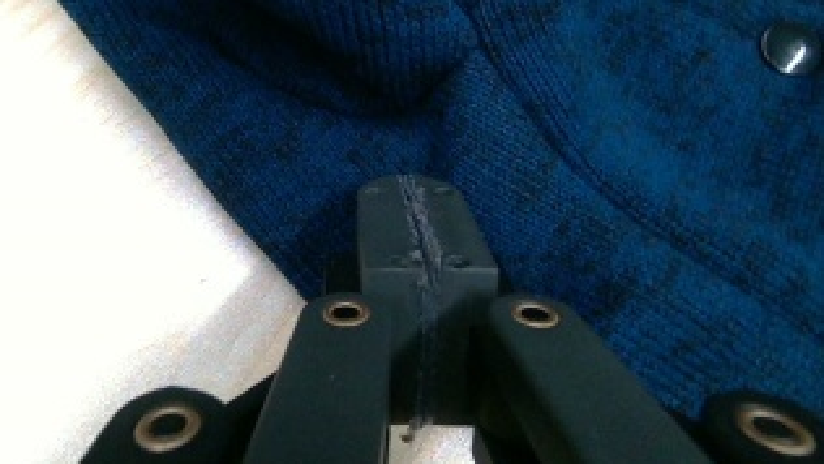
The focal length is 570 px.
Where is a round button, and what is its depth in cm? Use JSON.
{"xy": [791, 48], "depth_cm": 12.8}
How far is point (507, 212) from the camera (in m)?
0.096
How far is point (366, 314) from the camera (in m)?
0.071
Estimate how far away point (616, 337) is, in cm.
8.9
